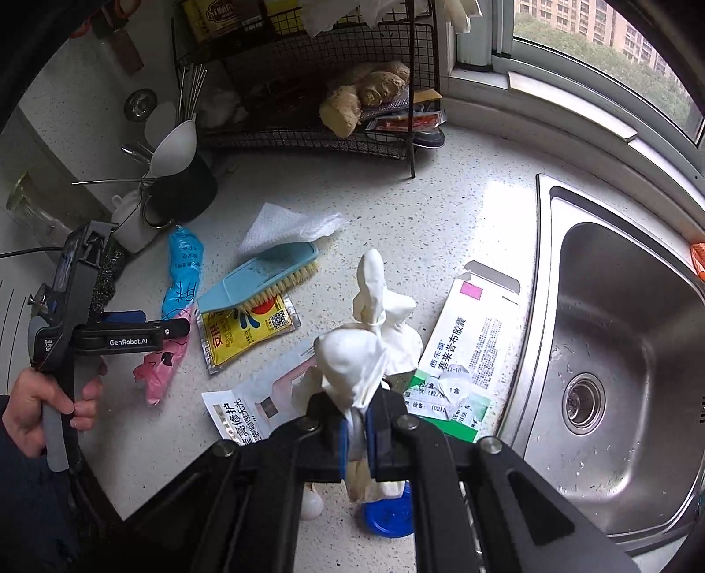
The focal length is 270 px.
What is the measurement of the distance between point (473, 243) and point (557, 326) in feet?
0.902

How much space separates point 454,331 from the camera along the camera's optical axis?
6.83 inches

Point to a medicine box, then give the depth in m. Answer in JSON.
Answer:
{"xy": [467, 348], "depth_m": 0.167}

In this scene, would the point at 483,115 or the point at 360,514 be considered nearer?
the point at 360,514

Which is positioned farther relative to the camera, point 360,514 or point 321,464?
point 360,514

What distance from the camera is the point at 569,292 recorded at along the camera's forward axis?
33.5 centimetres

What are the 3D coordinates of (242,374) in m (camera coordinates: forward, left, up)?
(0.214, 0.097, -0.065)

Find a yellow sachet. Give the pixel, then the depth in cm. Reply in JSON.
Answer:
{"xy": [247, 331], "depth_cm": 22.3}

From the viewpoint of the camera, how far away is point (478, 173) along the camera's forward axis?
263 millimetres

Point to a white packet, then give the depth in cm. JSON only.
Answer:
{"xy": [256, 406], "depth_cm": 19.9}

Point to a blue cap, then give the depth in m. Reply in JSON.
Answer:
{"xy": [388, 516], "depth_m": 0.135}

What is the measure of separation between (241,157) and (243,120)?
0.201ft

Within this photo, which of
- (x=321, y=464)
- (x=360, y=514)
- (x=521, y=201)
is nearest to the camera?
(x=321, y=464)

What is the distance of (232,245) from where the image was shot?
10.94 inches

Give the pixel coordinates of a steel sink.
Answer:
[617, 353]

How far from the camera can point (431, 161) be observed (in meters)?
0.280

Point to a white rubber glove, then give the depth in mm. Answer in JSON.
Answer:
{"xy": [366, 353], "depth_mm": 103}

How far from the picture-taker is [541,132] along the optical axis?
0.796 feet

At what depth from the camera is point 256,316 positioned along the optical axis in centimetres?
22.7

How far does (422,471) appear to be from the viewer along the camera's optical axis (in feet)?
0.194

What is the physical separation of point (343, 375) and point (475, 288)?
13.1cm

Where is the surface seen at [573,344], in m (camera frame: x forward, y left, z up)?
(0.335, -0.365, -0.073)

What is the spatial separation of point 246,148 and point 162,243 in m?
0.202
